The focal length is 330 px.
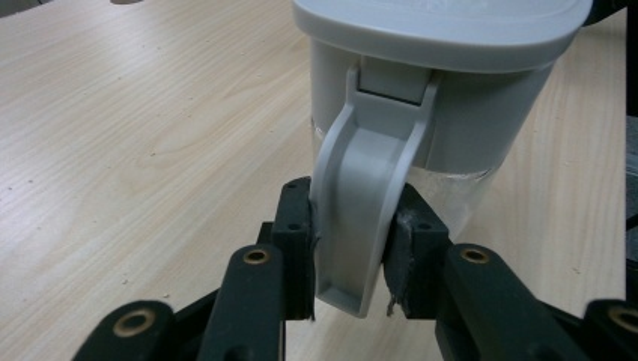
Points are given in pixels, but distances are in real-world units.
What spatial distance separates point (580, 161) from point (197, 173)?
9.13 inches

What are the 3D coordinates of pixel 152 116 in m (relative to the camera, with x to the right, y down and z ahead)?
(-0.120, -0.047, 0.235)

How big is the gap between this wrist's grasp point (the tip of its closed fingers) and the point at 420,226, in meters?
0.041

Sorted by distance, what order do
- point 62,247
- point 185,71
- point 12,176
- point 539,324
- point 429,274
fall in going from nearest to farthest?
point 539,324, point 429,274, point 62,247, point 12,176, point 185,71

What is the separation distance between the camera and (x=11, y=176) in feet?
0.651

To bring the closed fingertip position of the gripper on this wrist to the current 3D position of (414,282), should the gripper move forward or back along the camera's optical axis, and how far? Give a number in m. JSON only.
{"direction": "back", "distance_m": 0.037}

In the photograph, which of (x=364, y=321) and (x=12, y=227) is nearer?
(x=364, y=321)

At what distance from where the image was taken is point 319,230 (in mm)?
84

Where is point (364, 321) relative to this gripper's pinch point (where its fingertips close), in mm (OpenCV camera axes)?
(10, 53, 26)

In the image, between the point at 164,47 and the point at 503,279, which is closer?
the point at 503,279

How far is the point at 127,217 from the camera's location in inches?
6.97

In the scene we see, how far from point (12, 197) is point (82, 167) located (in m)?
0.037

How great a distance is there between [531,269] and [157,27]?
0.379 metres

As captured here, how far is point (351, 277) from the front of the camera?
0.301ft

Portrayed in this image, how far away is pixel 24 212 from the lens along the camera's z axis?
0.591ft

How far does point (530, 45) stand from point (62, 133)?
0.273m

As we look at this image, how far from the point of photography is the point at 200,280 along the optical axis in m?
0.153

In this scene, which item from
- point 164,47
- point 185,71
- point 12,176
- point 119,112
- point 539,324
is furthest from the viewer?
point 164,47

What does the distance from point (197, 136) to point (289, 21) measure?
0.597ft

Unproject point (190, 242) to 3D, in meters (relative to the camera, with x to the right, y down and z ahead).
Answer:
(-0.066, 0.032, 0.166)

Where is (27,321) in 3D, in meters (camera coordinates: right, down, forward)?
(-0.127, 0.061, 0.142)

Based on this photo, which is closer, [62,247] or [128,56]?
[62,247]

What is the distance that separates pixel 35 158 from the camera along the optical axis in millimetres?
209

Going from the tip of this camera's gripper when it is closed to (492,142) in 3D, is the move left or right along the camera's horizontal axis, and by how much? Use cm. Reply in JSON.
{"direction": "right", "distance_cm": 3.2}

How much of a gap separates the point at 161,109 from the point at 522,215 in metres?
0.246

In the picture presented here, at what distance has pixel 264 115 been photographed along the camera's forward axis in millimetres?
233

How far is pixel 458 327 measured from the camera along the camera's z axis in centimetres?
6.8
